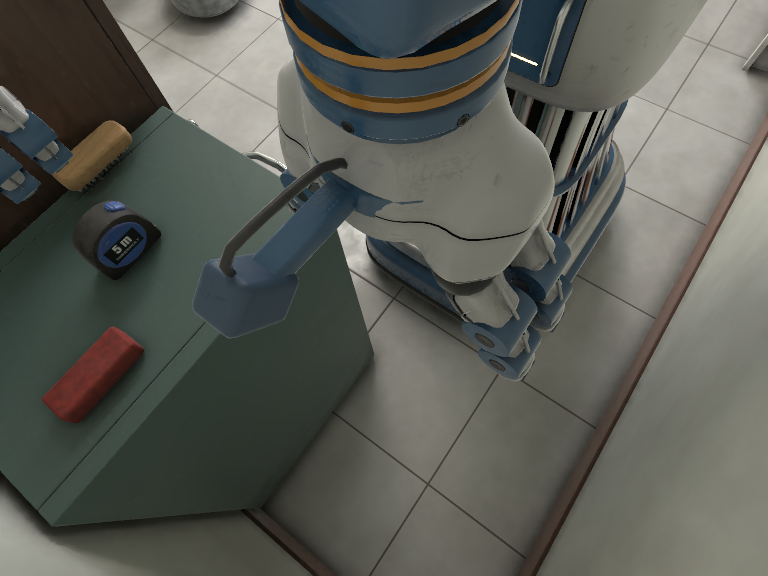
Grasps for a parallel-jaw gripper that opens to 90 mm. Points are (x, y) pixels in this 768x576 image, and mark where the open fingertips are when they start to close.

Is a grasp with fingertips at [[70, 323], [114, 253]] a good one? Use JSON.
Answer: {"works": false, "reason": "finger_hits_object"}

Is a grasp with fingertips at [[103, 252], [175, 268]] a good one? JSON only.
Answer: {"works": false, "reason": "finger_hits_object"}

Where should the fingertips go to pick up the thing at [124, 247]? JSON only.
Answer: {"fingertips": [[94, 272], [135, 207]]}

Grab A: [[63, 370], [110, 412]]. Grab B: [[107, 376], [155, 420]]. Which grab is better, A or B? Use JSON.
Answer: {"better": "A", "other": "finger_hits_object"}

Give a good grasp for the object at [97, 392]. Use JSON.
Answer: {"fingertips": [[81, 350], [127, 394]]}

